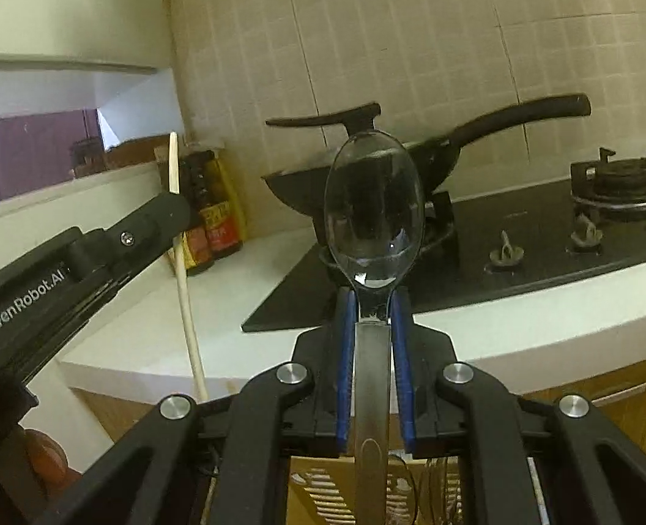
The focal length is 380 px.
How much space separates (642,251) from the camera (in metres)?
0.300

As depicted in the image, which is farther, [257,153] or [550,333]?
[257,153]

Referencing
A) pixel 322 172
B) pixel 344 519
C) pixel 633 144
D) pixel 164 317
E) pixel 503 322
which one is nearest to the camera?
pixel 344 519

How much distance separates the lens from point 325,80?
792 millimetres

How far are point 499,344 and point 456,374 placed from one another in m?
0.235

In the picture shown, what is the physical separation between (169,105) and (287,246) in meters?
0.522

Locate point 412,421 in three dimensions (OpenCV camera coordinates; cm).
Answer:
(1.7, 3.3, 7.1)

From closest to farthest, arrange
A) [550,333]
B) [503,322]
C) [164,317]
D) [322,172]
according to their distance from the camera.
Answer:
[550,333], [503,322], [322,172], [164,317]

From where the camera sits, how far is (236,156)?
3.022ft

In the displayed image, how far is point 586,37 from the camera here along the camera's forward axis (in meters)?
0.577

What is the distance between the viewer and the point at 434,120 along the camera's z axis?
2.489 feet

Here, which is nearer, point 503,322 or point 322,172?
point 503,322

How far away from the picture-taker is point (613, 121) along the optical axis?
2.062ft

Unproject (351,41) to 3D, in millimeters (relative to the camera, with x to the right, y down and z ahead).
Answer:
(53, -495, 741)

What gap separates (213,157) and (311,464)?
30.48 inches

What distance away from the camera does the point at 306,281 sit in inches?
21.26

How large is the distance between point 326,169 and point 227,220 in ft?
1.519

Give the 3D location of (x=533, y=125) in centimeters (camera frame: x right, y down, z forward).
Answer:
(46.2, -29.6, 69.8)

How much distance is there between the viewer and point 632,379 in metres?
0.259

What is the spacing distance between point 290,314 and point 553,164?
2.217ft

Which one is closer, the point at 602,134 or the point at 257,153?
the point at 602,134

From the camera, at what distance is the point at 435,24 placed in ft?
2.219

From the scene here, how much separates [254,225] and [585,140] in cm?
84.9
